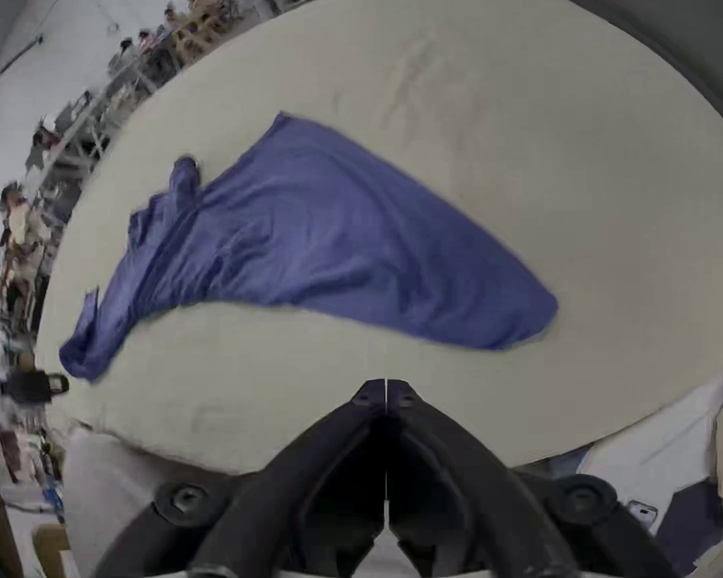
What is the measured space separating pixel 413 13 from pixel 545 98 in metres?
0.426

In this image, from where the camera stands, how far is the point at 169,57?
2875mm

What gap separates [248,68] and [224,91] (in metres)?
0.099

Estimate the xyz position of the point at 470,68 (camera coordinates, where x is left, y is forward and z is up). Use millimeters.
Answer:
(-153, 303, 315)

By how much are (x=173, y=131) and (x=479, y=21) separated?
2.506 feet

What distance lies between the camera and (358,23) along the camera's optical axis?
470 mm

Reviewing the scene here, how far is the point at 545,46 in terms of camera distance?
0.912 ft

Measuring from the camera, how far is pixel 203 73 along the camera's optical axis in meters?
0.725

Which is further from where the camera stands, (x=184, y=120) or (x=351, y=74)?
(x=184, y=120)

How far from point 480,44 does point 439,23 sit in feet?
0.472

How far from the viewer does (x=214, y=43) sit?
3005mm

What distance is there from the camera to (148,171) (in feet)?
1.691

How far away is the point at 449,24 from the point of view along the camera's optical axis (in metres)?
0.365

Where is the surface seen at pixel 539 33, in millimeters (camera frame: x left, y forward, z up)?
(-313, 291, 451)

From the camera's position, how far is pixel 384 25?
43.0 centimetres

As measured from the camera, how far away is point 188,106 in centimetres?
60.3

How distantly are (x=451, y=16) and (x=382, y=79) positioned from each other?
293 mm

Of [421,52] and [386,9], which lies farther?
[386,9]

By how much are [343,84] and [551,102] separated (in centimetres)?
31.3

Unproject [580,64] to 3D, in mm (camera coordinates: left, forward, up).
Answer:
(-337, 251, 341)
